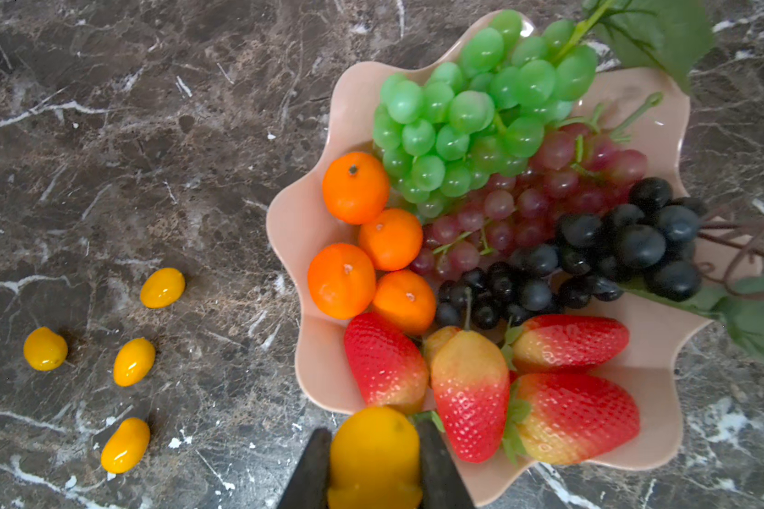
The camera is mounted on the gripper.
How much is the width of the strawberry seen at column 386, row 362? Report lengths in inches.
1.5
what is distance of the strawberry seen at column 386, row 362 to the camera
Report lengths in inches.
6.7
